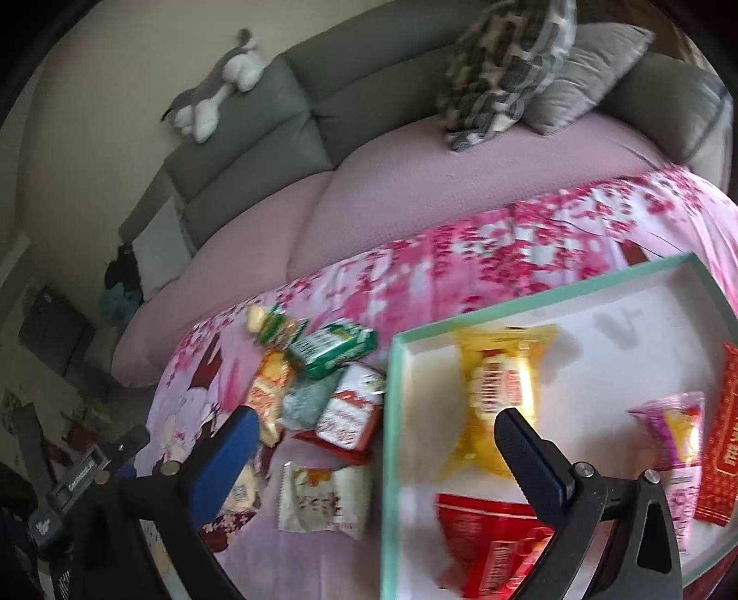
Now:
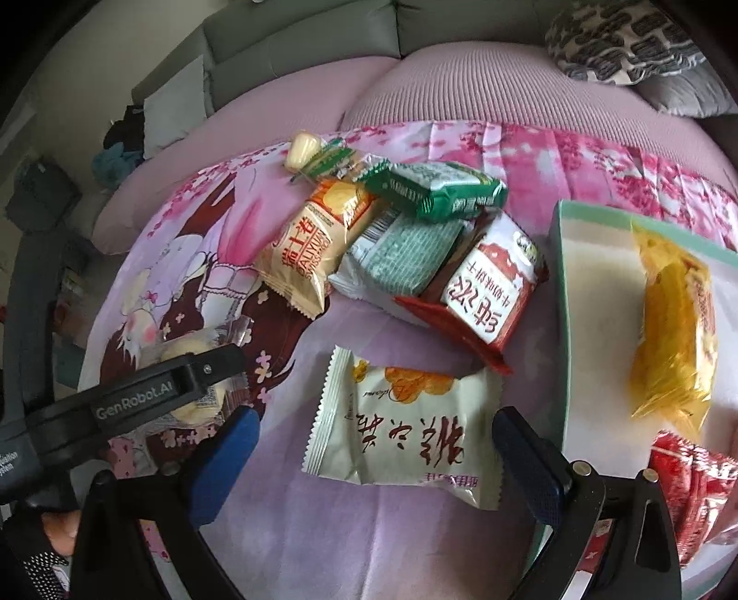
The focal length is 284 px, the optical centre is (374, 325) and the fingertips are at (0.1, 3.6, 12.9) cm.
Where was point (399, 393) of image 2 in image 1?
[312, 482]
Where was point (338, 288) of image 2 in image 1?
[284, 425]
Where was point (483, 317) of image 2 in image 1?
[343, 436]
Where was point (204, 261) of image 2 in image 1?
[211, 409]
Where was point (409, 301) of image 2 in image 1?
[303, 435]
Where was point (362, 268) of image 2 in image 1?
[289, 414]
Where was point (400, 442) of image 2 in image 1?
[314, 507]
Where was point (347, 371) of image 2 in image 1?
[291, 473]
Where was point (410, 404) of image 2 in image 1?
[316, 487]
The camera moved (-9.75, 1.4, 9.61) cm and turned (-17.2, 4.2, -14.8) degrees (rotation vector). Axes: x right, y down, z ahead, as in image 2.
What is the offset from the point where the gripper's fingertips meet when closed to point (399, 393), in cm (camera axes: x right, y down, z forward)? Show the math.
In image 1: (312, 482)
Lens distortion: too large to triangulate
Depth by eye ≈ 12.2 cm
Right of the camera = (x - centre x) · depth / focal length = (399 - 374) · 12.2 / 284 = 1.1 cm
Down from the camera = (y - centre y) · depth / focal length = (393 - 325) · 12.2 / 284 = 2.9 cm
Offset = (right, down, depth) - fingertips = (1.1, 2.9, 12.2) - (0.1, 3.6, 12.9) = (1.0, -0.7, -0.7) cm
Between the fingers? yes
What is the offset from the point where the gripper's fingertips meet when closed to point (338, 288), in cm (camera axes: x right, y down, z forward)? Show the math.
In image 1: (284, 425)
Lens distortion: too large to triangulate
Depth by eye ≈ 16.4 cm
Right of the camera = (x - centre x) · depth / focal length = (338 - 374) · 16.4 / 284 = -2.1 cm
Down from the camera = (y - centre y) · depth / focal length = (288 - 325) · 16.4 / 284 = -2.1 cm
Offset = (right, down, depth) - fingertips = (-2.1, -2.1, 16.4) - (0.1, 3.6, 12.9) = (-2.2, -5.7, 3.5) cm
Between the fingers? no
